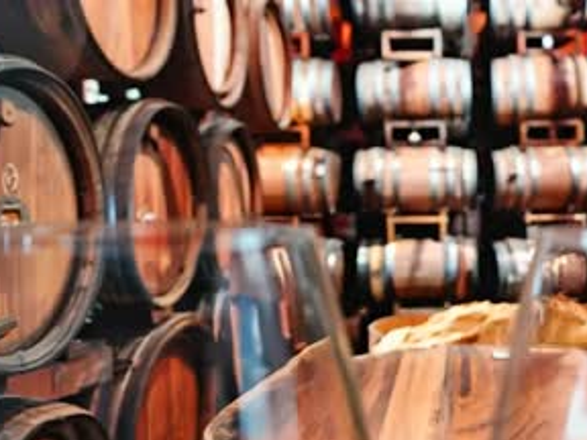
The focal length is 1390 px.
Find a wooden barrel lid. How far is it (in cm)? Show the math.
Position in the image: (153, 198)
Opposite edges: (151, 100), (155, 304)
Size in the image = sqrt((155 - 151)**2 + (304 - 100)**2) = 204 px
Actual size ~ 56.4 cm
Depth = focal length * actual size / size in the image = 1390 * 56.4 / 204 = 384.3 cm
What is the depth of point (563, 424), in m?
1.79
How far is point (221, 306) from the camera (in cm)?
181.6
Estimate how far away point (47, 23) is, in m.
3.44
